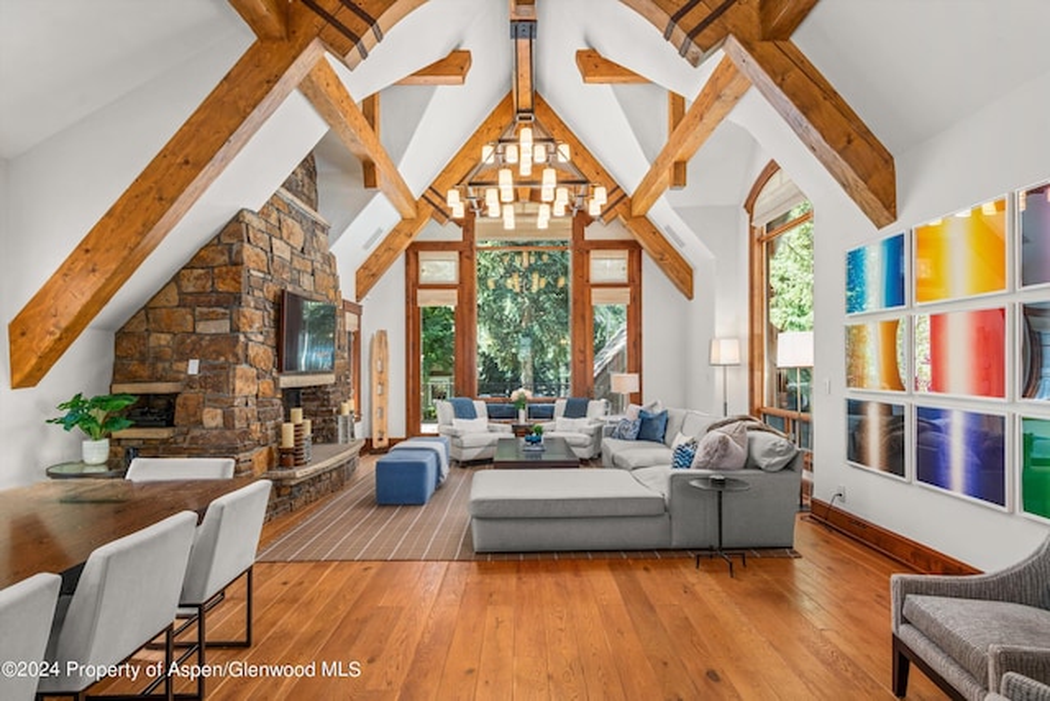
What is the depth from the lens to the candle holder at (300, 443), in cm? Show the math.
Opposite edges: (301, 422), (301, 466)
Actual size across the line of sight ≈ 39.9 cm
Size in pixels = 466 - 422 = 44 px
Focal length ≈ 570 px
Distance from the camera = focal length × actual size / size in pixels = 570 × 39.9 / 44 = 516.9 cm
